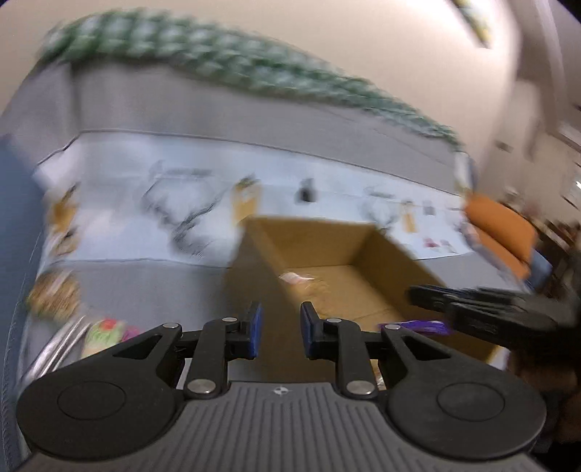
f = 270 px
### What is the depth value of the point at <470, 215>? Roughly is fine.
116 cm

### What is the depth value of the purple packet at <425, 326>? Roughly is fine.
37 cm

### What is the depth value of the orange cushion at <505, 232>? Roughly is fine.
100 cm

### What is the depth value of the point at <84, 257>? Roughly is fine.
34 cm

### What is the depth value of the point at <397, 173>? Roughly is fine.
87 cm

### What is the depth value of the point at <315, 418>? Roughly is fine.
5 cm

